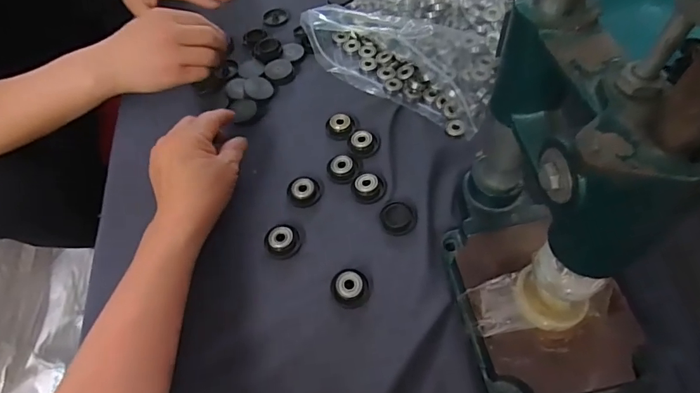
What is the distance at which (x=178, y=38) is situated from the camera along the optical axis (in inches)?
16.87

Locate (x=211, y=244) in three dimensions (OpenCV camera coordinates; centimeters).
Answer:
(-12.5, 4.3, 40.3)

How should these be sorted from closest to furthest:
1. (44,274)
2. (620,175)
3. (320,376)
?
1. (620,175)
2. (320,376)
3. (44,274)

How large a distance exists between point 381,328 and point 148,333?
0.169 m

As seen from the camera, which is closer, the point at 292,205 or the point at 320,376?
the point at 320,376

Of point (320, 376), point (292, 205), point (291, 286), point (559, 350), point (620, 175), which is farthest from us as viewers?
point (292, 205)

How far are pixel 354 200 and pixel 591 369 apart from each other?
22.9cm

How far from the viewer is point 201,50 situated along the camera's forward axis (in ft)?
1.464

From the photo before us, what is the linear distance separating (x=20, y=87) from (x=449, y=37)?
459 millimetres

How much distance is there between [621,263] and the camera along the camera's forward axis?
23.0 centimetres

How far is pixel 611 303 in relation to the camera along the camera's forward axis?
320mm

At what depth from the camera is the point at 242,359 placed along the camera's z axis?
14.12 inches

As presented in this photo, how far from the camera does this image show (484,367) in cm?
33.1

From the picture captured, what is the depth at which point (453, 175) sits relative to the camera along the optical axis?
0.420m

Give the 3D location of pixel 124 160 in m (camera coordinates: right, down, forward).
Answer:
(-0.240, -0.039, 0.474)

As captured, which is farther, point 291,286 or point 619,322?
point 291,286

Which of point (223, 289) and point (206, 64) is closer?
point (223, 289)

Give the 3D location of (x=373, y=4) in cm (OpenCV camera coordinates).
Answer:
(3.0, -24.6, 55.2)

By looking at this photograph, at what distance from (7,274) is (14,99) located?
31.9cm

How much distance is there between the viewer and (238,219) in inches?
16.45

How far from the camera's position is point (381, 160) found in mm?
442

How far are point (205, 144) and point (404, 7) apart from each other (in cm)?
30.4

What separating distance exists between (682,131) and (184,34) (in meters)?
0.417
